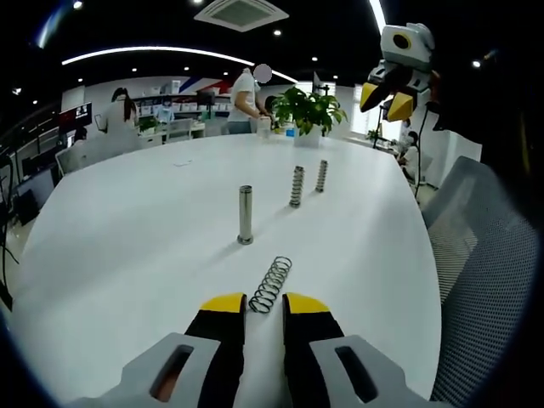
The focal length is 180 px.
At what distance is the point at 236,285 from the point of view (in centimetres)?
13.4

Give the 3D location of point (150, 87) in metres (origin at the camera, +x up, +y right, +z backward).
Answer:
(3.746, -3.592, -3.586)

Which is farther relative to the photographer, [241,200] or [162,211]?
[162,211]

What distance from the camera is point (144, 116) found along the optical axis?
3.767 metres

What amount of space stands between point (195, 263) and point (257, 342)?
90mm

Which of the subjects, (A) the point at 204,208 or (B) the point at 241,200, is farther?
(A) the point at 204,208

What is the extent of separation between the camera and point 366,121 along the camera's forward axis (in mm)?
4270

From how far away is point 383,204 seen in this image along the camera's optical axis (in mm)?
299

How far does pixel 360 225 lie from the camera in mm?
226

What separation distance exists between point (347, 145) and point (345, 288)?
1.387 metres

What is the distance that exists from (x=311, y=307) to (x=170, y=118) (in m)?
4.885

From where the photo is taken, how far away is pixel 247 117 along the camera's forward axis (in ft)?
5.005

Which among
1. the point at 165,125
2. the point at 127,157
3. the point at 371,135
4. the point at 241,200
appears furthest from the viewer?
the point at 371,135

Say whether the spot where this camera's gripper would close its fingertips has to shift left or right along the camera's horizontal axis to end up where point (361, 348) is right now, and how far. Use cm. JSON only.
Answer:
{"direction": "right", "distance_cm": 3.1}

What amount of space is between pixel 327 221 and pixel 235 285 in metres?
0.150

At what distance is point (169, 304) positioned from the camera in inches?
4.22

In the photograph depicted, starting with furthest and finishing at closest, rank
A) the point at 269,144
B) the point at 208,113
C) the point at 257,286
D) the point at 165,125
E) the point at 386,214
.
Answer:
the point at 208,113
the point at 165,125
the point at 269,144
the point at 386,214
the point at 257,286

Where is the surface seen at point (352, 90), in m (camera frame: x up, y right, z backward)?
(3.766, 2.627, -4.269)

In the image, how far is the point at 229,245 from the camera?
178 mm

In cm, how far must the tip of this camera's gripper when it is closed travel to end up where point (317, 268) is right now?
5.8

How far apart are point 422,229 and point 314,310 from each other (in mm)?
278

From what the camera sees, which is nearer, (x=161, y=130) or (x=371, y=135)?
(x=161, y=130)

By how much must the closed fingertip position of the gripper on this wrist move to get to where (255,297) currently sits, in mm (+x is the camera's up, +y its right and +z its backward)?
(-7, -13, -8)

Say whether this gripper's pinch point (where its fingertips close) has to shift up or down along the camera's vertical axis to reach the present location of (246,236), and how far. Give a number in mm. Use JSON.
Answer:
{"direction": "up", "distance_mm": 32}

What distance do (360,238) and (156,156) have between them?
0.707m

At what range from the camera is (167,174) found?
0.375 meters

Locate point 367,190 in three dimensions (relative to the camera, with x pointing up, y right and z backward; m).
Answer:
(0.044, 0.222, -0.359)
